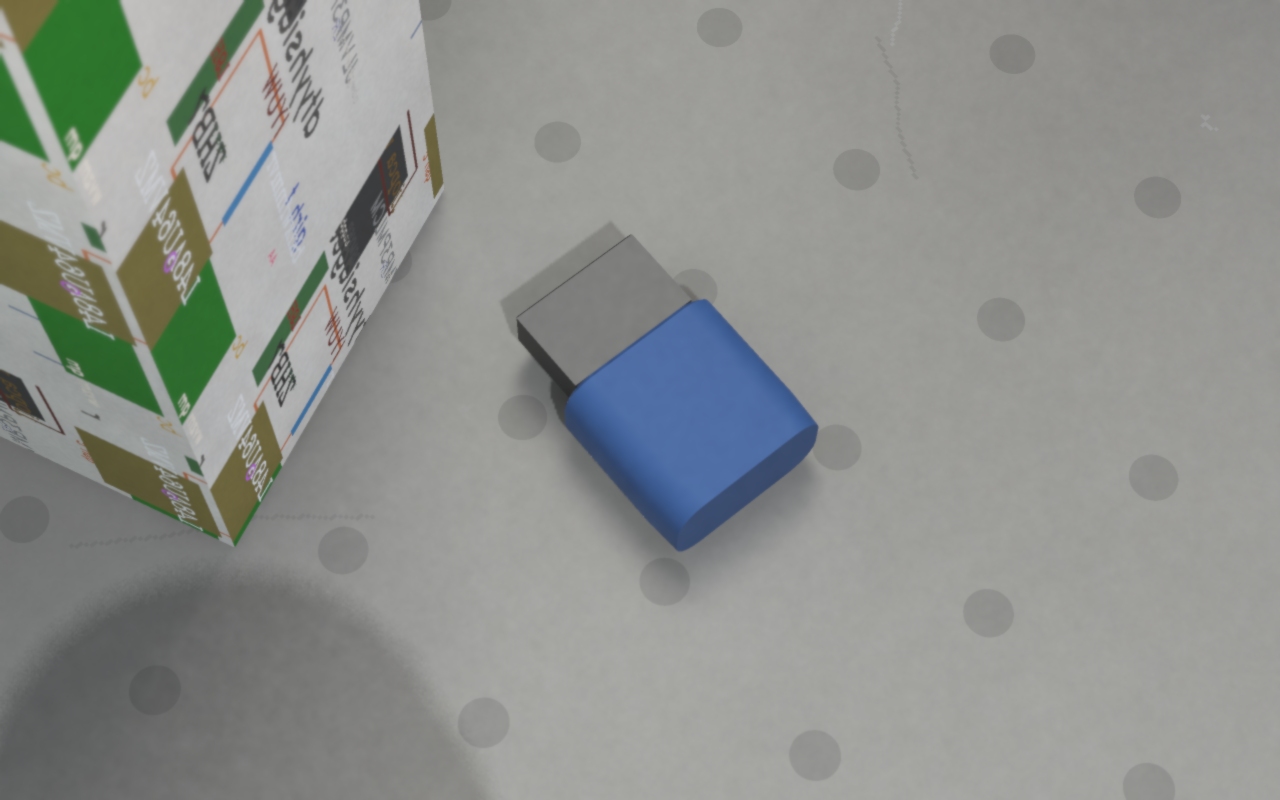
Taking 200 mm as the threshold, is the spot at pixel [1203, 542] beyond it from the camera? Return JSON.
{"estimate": true}

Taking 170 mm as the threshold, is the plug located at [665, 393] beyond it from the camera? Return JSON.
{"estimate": true}

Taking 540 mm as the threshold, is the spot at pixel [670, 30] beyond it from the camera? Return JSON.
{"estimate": false}

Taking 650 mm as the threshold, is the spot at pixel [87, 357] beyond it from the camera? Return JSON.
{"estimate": false}

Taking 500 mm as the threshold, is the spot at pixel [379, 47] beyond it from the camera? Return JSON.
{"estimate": false}

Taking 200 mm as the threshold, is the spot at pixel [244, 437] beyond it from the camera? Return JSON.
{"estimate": true}

